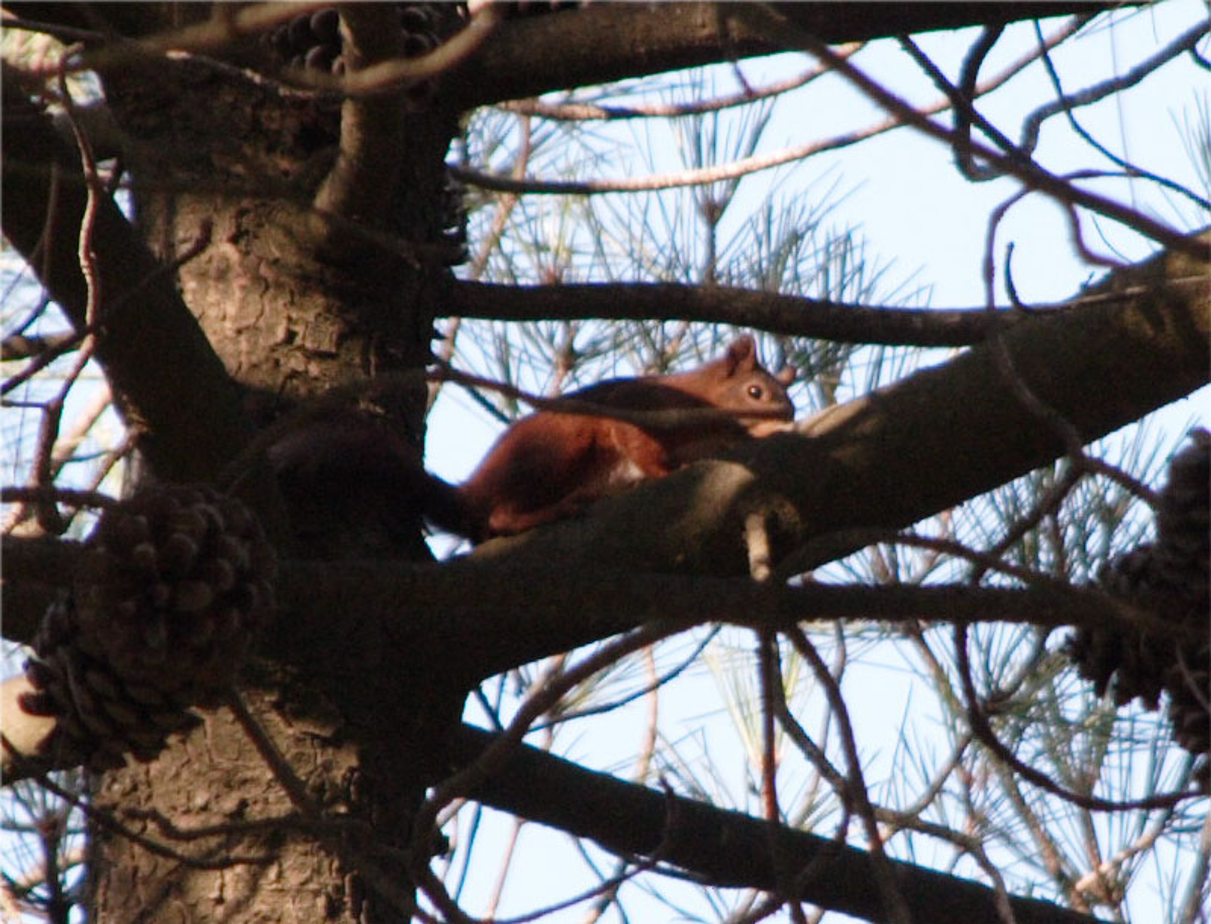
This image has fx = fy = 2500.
How far back from the lens is the red squirrel in feet? Round it.

about 4 feet

